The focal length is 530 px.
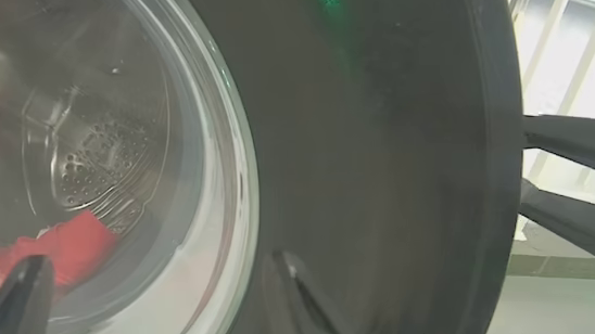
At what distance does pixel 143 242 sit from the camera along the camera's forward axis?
36.3 cm

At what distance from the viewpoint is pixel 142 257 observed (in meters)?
0.359

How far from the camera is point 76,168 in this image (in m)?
0.370

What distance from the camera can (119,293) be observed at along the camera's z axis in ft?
1.151

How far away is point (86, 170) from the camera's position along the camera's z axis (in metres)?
0.372
